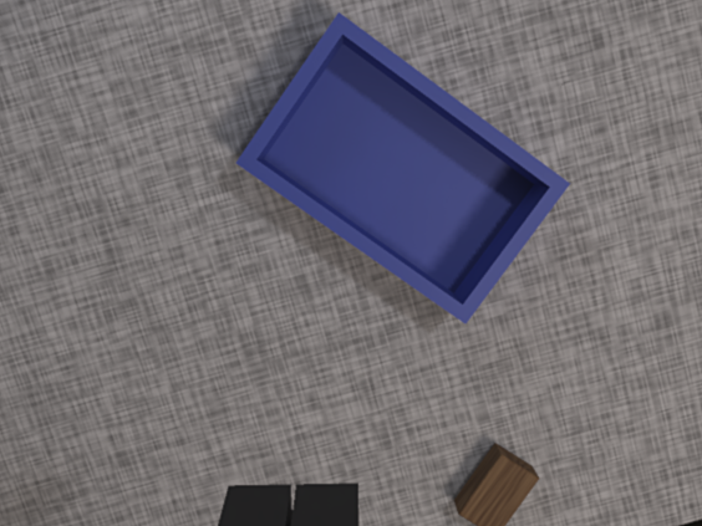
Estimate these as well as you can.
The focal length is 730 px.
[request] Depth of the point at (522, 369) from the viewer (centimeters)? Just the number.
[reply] 38.7
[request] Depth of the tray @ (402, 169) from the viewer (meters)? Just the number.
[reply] 0.367
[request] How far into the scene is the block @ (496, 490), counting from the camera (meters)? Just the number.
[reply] 0.379
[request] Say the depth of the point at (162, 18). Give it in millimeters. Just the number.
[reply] 358
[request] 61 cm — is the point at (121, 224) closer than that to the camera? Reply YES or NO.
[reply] YES
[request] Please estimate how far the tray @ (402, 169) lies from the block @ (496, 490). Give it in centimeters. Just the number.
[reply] 17.4
